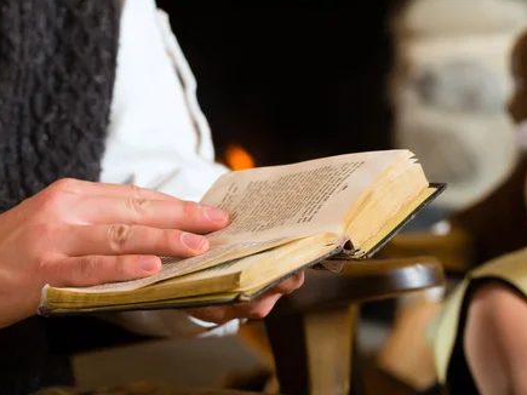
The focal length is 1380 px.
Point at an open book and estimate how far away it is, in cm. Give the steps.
Position in the image: (273, 230)
Edge pixels: (44, 314), (422, 172)
Span in the image = √((422 - 44)² + (314 - 172)²) = 404 px
True span ≈ 22.0 cm
Depth = focal length · true span / span in the image = 1380 · 22.0 / 404 = 75.1 cm
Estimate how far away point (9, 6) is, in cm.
94.3
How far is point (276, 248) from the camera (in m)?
0.717
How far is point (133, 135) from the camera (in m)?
1.006
